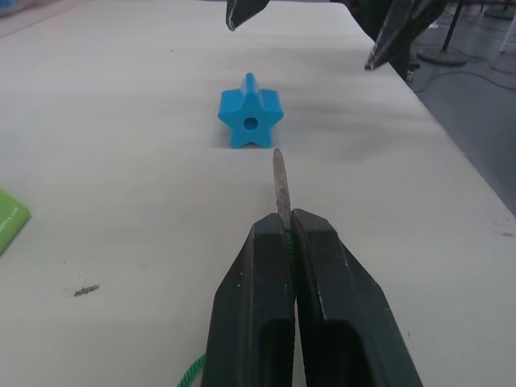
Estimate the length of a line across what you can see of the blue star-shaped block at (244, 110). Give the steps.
Real span ≈ 3.2 cm
Edge pixels: (219, 111), (282, 109)
Apparent span = √((282 − 219)² + (111 − 109)²) = 63 px
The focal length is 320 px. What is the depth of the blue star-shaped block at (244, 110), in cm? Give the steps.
Depth = focal length × real span / apparent span = 320 × 3.2 / 63 = 16.3 cm
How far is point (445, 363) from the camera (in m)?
0.088
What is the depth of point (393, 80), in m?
0.254
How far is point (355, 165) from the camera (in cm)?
16.3
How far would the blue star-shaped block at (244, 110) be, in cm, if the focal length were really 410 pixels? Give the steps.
Depth = focal length × real span / apparent span = 410 × 3.2 / 63 = 20.8 cm
